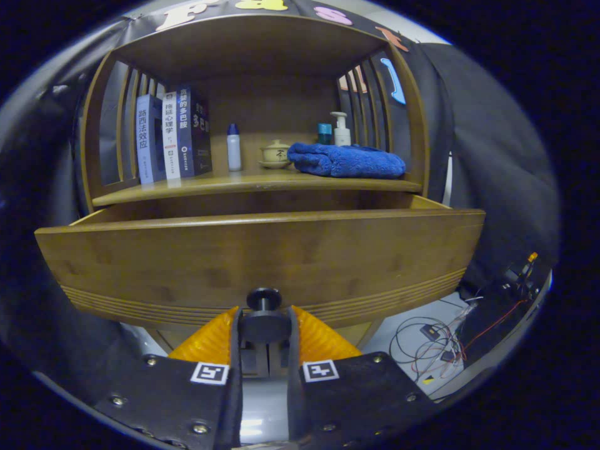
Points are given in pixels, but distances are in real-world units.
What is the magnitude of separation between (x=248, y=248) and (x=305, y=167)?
25.1cm

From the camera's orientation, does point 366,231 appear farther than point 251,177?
No

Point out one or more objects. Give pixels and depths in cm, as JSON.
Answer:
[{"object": "white pump bottle", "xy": [340, 129], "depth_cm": 48.1}, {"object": "small lidded cup", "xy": [276, 153], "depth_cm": 44.7}, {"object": "slim white bottle", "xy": [234, 147], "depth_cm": 44.0}, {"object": "drawer", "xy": [262, 255], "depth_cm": 13.9}, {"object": "countertop", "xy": [249, 182], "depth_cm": 24.2}, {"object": "cabinet", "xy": [254, 94], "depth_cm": 47.4}]

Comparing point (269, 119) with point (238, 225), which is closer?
point (238, 225)

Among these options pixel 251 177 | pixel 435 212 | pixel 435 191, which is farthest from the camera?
pixel 435 191

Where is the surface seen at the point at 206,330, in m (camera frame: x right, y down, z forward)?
(-0.051, 0.069, 0.093)

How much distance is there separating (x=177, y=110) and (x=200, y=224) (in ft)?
1.313

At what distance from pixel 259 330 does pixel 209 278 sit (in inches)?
2.34

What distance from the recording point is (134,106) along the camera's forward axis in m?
0.253

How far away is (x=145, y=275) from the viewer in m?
0.126

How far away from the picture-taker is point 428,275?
188 millimetres

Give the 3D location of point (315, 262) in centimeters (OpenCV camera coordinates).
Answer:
(1.2, 3.1, 14.9)

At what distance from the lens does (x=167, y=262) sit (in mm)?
127

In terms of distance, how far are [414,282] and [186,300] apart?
221 mm

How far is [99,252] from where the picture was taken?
111mm

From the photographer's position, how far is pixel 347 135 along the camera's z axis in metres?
0.487

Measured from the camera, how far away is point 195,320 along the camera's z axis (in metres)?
0.143

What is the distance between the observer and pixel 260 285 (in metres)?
0.147
